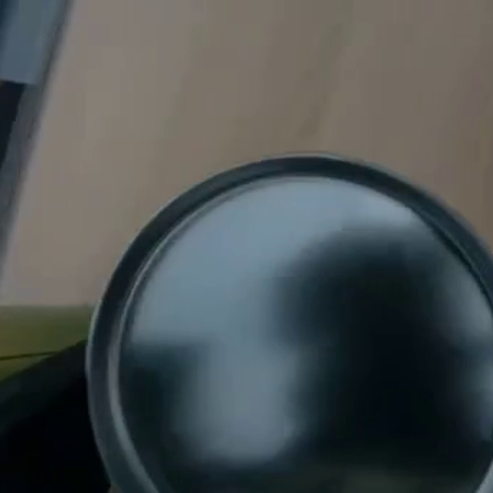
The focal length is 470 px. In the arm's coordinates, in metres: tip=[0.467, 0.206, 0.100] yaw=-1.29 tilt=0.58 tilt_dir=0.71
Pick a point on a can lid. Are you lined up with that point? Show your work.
Can lid: at (312, 365)
Where the gripper would land: (318, 345)
Gap right in the picture ≈ 0.005 m
Gap up in the picture ≈ -0.003 m
Picture right, in the arm's axes = (cos(yaw), sin(yaw)) = (cos(-1.29), sin(-1.29)) = (0.277, -0.961)
Picture up, in the arm's axes = (-sin(yaw), cos(yaw)) = (0.961, 0.277)
Move = gap right × picture right + gap up × picture up = 0.005 × (0.277, -0.961) + (-0.003) × (0.961, 0.277) = (-0.001, -0.006) m
New position = tip + move = (0.467, 0.206) + (-0.001, -0.006) = (0.466, 0.200) m
Distance to move = √((-0.001)² + (-0.006)²) = 0.006 m
Lined up (within 0.02 m)? 0.006 < 0.02, so yes
